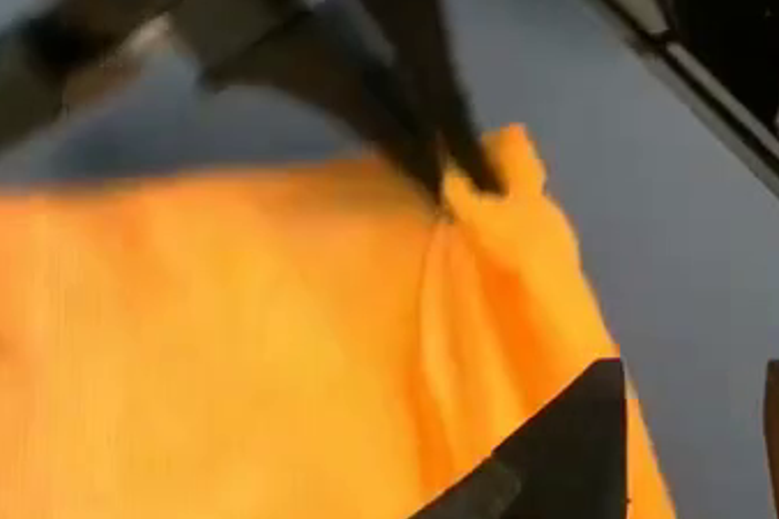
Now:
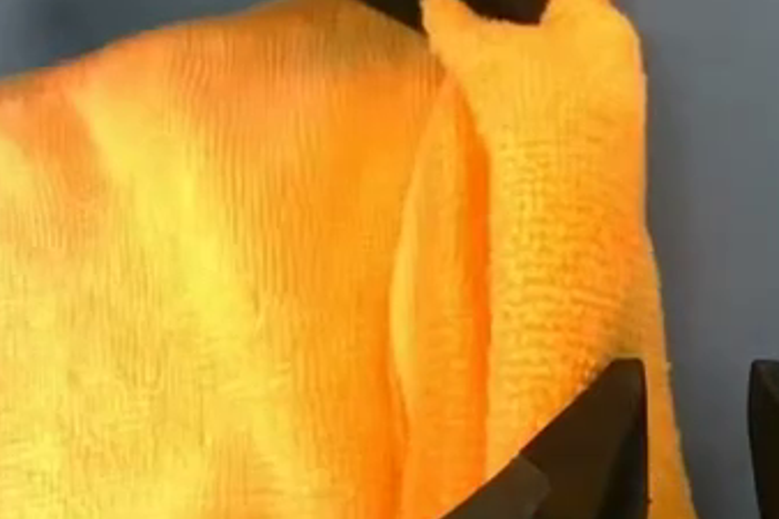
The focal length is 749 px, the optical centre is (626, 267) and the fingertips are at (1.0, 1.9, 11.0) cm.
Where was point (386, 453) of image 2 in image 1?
[425, 472]
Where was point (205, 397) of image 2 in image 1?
[256, 428]
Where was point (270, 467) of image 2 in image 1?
[312, 478]
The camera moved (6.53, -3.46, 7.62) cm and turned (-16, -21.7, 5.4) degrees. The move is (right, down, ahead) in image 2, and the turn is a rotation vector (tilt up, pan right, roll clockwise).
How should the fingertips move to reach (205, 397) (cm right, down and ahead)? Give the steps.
Match in image 1: (256, 428)
Lens distortion: small
Without the rotation = (256, 428) rotated by (16, 21.7, -5.4) degrees = (576, 226)
Shift in x = 576 - 205 = 371 px
Pixels from centre = 576 - 626 = -50 px
Depth = (focal length * move right - pixels from centre * move ahead) / shift = (749 * 6.53 - (-50) * 7.62) / 371 = (4890.97 - (-381)) / 371 = 5271.97 / 371 = 14.2 cm
Right of the camera = (x - centre x) * depth / focal length = (205 - 626) * 14.2 / 749 = -8.0 cm
Down from the camera = (y - centre y) * depth / focal length = (397 - 267) * 14.2 / 749 = 2.5 cm
Offset = (right, down, depth) - fingertips = (-8.0, 2.5, 14.2) - (1.0, 1.9, 11.0) = (-9.0, 0.6, 3.2) cm
If I closed now, would that point be between the fingertips? no
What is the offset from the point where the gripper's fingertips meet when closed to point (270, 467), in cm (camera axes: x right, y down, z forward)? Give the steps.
Match in image 1: (312, 478)
Lens distortion: small
Without the rotation = (312, 478) rotated by (16, 21.7, -5.4) degrees = (628, 267)
Shift in x = 628 - 270 = 358 px
Pixels from centre = 628 - 626 = 2 px
Depth = (focal length * move right - pixels from centre * move ahead) / shift = (749 * 6.53 - 2 * 7.62) / 358 = (4890.97 - 15.24) / 358 = 4875.73 / 358 = 13.6 cm
Right of the camera = (x - centre x) * depth / focal length = (270 - 626) * 13.6 / 749 = -6.5 cm
Down from the camera = (y - centre y) * depth / focal length = (467 - 267) * 13.6 / 749 = 3.6 cm
Offset = (right, down, depth) - fingertips = (-6.5, 3.6, 13.6) - (1.0, 1.9, 11.0) = (-7.5, 1.7, 2.6) cm
If I closed now, would that point be between the fingertips? no
